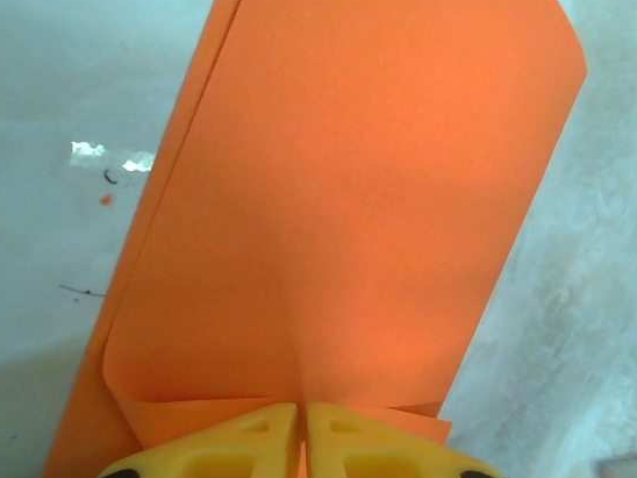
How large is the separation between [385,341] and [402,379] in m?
0.015

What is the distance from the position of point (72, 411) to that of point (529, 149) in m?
0.117

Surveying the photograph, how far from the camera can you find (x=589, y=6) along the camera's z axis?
0.402 ft

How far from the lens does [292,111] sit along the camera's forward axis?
0.074 metres

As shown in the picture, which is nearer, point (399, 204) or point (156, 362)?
point (156, 362)

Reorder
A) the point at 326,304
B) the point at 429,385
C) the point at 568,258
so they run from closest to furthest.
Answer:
the point at 326,304
the point at 429,385
the point at 568,258

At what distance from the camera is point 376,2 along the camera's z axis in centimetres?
7.9

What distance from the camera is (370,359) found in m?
0.102

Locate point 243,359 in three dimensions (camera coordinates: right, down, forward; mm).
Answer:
(-13, 22, 80)

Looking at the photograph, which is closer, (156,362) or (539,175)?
(156,362)

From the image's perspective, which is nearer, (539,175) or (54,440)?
(54,440)

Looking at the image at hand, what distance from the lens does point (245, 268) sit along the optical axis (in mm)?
76

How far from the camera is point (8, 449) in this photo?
59mm

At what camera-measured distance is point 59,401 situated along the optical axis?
62 mm

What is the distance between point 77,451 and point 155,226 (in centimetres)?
3.6

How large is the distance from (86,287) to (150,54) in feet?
0.106

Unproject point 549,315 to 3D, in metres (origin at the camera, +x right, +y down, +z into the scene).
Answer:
(0.077, 0.026, 0.155)

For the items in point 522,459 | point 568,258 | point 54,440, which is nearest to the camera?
point 54,440

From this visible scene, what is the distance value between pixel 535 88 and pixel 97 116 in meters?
0.102

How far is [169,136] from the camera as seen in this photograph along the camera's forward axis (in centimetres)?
6.3

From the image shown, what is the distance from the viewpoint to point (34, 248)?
2.19 inches

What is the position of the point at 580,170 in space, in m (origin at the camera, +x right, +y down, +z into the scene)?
(0.079, -0.021, 0.142)

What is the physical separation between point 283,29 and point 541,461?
193mm
